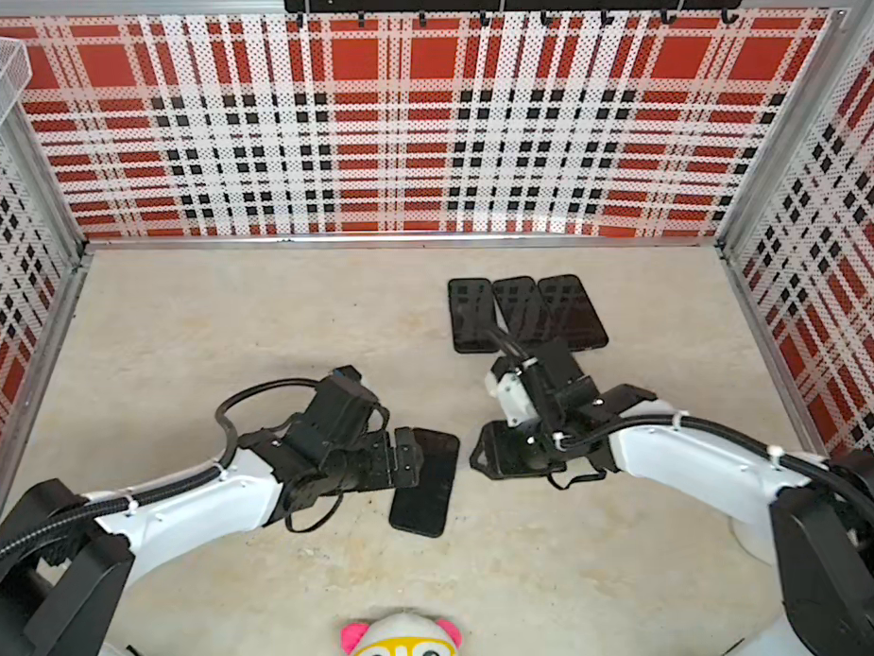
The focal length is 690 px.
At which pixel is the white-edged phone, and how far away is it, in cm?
(568, 302), 114.5 cm
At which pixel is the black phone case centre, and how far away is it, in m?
(475, 326), 1.132 m
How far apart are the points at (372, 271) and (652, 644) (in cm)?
68.9
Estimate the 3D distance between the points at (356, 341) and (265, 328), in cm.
14.9
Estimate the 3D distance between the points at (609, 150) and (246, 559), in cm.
85.0
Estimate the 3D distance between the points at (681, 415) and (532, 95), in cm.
63.5
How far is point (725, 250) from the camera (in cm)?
124.9
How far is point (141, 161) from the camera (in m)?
1.15
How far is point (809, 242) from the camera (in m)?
1.06
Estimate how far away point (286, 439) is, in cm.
70.1
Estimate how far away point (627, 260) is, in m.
1.23
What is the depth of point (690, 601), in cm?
84.3
